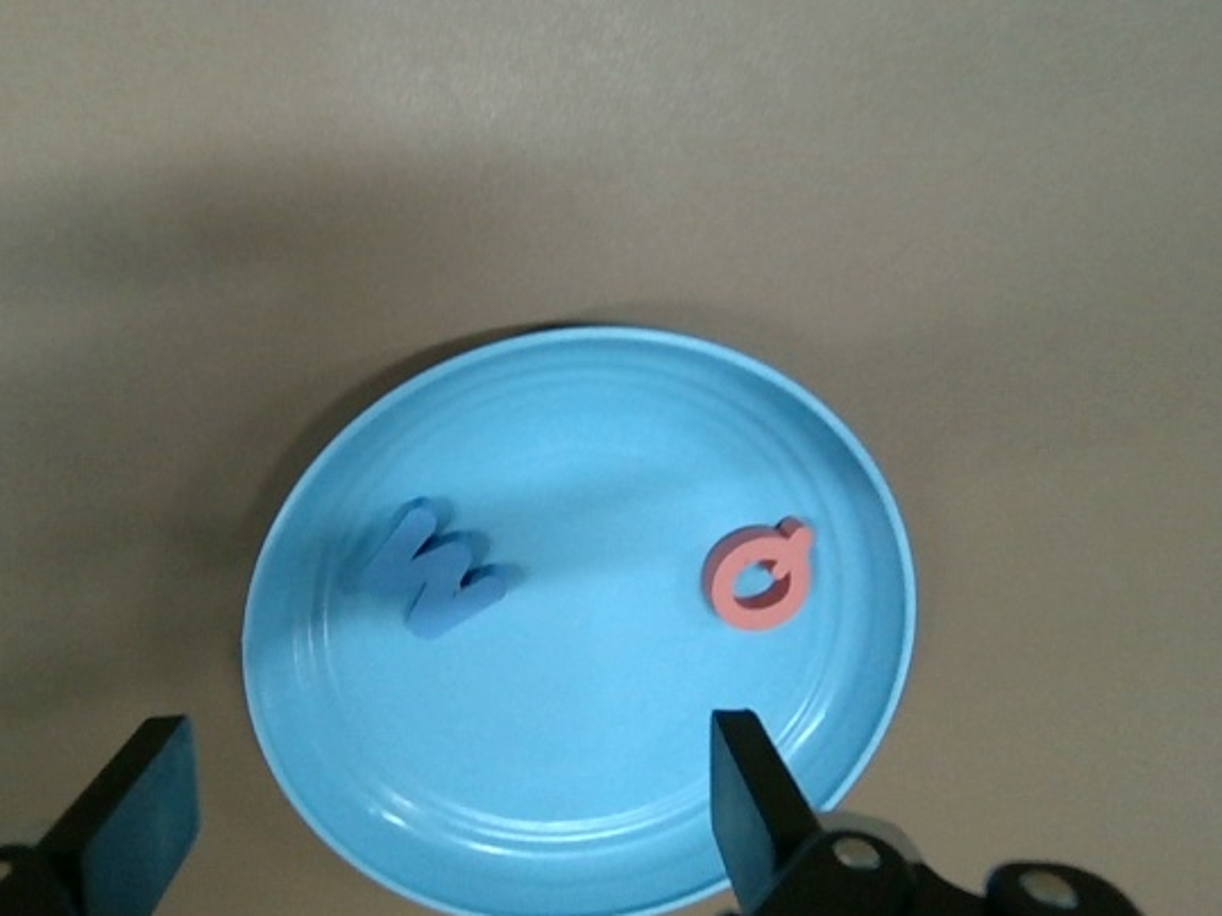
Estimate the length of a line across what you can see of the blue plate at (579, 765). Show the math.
Real size ≈ 19.5 cm
Opposite edges: (308, 822), (847, 426)
Size in the image = √((847 − 308)² + (822 − 426)²) = 669 px
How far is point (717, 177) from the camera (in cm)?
24.5
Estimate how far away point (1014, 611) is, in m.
0.29
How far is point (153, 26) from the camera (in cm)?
22.2
